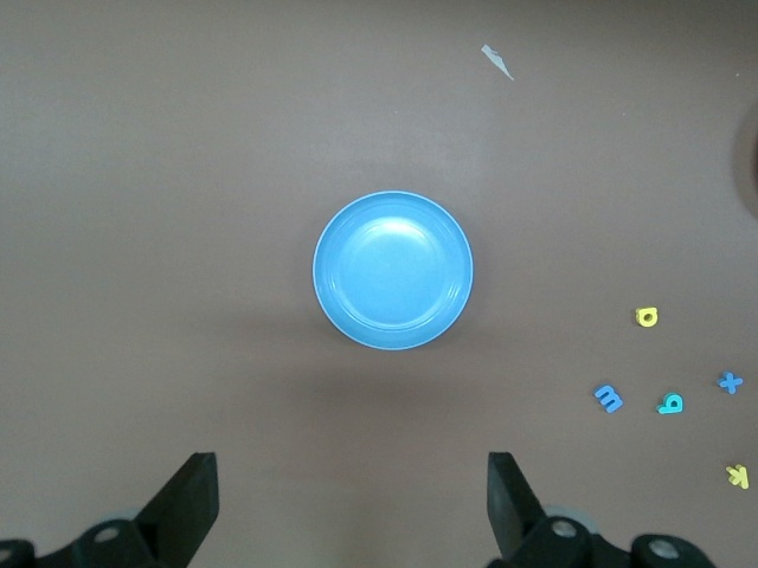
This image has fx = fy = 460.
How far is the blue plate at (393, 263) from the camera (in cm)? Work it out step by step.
Real span ≈ 19.6 cm
Edges: (336, 326), (448, 214)
Apparent span = sqrt((448 - 336)^2 + (326 - 214)^2) = 158 px
Distance from the camera = focal length * real span / apparent span = 460 * 19.6 / 158 = 57.1 cm
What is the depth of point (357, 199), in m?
0.576
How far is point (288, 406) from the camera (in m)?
0.613
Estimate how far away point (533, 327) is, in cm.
59.9
